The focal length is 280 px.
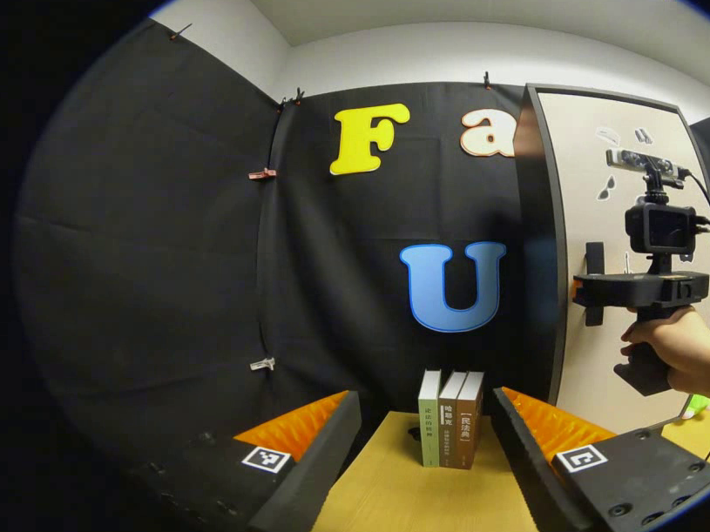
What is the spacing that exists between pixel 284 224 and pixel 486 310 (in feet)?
2.311

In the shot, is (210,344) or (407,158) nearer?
(210,344)

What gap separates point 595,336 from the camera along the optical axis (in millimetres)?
301

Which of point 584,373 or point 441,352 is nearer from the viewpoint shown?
point 584,373

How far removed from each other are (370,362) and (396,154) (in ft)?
2.501

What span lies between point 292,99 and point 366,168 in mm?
514

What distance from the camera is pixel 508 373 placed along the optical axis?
0.719 meters

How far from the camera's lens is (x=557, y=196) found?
329mm

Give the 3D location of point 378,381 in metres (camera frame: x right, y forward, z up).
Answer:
(0.058, 0.832, -0.426)

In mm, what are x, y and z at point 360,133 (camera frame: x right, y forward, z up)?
(-7, 859, 511)

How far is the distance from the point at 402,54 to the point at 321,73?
36.5 cm

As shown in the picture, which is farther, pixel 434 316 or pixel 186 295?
pixel 434 316

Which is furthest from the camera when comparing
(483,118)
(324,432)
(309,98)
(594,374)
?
(309,98)

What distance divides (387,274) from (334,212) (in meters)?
0.275

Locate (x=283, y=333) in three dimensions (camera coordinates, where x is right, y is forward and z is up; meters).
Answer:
(-0.238, 0.852, -0.242)

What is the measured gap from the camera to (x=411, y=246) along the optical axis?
814mm

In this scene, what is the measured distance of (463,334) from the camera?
772 millimetres

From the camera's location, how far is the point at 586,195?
0.303m

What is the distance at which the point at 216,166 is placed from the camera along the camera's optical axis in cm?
68.1

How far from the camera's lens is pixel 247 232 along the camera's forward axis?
81.6 centimetres

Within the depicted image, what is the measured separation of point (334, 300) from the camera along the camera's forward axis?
842mm

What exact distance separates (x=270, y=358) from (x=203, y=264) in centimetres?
40.1

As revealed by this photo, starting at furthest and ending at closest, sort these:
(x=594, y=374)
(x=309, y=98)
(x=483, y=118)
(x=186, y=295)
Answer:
(x=309, y=98)
(x=483, y=118)
(x=186, y=295)
(x=594, y=374)
